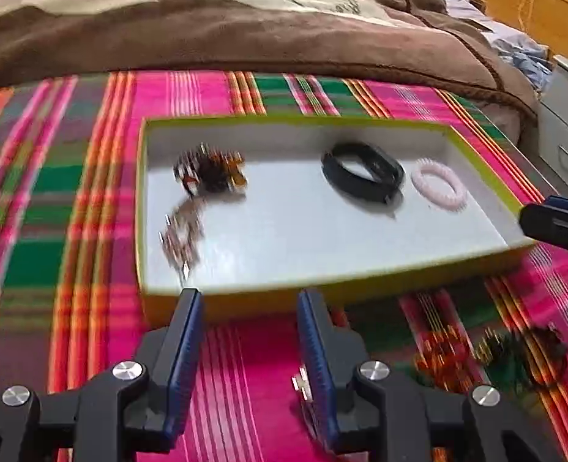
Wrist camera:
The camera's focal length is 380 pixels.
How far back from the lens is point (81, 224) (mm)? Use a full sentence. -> Judging by eye, point (81, 224) is 215 millimeters from the camera.
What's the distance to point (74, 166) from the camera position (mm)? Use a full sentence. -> Point (74, 166) sits 249 millimeters from the camera.
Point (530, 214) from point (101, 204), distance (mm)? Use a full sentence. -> The distance separating point (530, 214) and point (101, 204) is roughly 260 millimeters.
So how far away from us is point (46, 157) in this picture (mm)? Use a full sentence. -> The distance between the camera and point (46, 157) comes out to 249 millimeters.
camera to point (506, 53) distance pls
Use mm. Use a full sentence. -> In this image, the depth of point (506, 53) is roughly 1075 millimeters.
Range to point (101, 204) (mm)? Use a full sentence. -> The range from the camera to point (101, 204) is 230 millimeters.
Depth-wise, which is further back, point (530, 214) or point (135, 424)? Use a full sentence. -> Of point (530, 214) and point (135, 424), the one farther from the camera is point (530, 214).
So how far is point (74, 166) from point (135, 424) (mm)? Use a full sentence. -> Measured in 3D, the distance from point (74, 166) to point (135, 424) is 240 millimeters.
